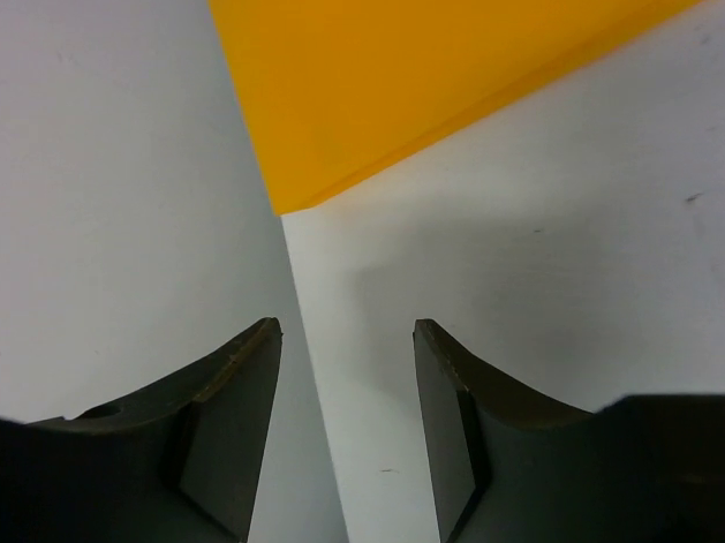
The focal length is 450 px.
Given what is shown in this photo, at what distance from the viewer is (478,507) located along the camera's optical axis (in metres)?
0.07

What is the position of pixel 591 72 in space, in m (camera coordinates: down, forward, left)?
(-0.047, 0.105, -0.054)

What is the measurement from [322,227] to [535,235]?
107 mm

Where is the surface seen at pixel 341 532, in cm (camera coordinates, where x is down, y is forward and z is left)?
(23.0, 39.1, 1.8)

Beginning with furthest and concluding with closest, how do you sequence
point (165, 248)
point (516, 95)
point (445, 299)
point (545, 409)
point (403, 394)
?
point (165, 248) → point (403, 394) → point (445, 299) → point (516, 95) → point (545, 409)

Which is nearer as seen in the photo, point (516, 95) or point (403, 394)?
point (516, 95)

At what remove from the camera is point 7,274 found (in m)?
0.26

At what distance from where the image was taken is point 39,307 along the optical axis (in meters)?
0.27

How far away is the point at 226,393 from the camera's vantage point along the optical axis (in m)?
0.09

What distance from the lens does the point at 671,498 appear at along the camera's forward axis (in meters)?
0.03

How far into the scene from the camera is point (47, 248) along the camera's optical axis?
10.49 inches

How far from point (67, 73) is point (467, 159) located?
0.850 feet

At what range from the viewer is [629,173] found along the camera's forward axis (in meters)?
0.10

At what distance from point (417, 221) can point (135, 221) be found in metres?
0.21

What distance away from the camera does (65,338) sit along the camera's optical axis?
0.897ft

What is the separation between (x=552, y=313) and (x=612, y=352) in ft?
0.06

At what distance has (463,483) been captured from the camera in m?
0.07

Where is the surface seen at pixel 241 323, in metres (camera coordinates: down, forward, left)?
(0.039, 0.334, 0.090)

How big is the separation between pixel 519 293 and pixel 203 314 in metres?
0.24

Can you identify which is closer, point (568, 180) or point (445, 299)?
point (568, 180)

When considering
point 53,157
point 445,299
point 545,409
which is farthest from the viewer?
point 53,157

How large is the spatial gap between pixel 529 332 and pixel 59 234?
0.27m

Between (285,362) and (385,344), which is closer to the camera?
(385,344)
